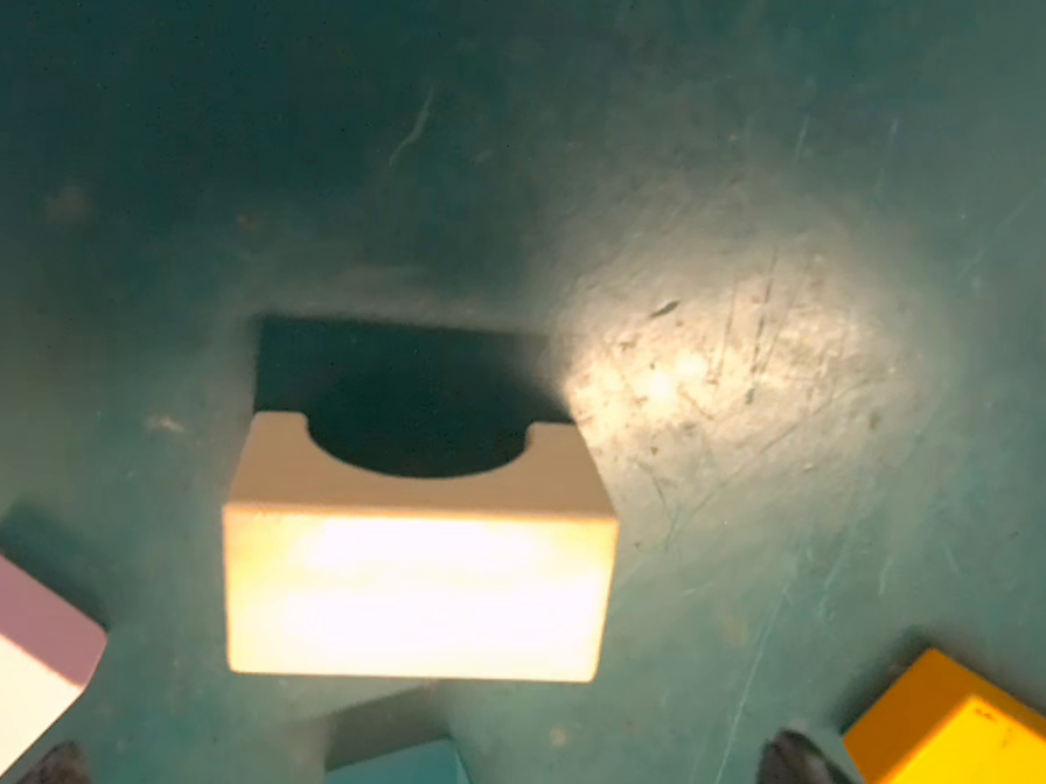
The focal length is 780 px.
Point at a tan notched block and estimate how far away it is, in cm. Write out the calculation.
Location: (386, 575)
Opposite edges: (224, 540), (614, 557)
Span in the image = sqrt((614 - 224)^2 + (557 - 540)^2) = 390 px
Real span: about 5.9 cm
Depth = focal length * real span / span in the image = 780 * 5.9 / 390 = 11.8 cm
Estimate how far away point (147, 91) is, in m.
0.121
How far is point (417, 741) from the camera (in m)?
0.167
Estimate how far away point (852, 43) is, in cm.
12.1
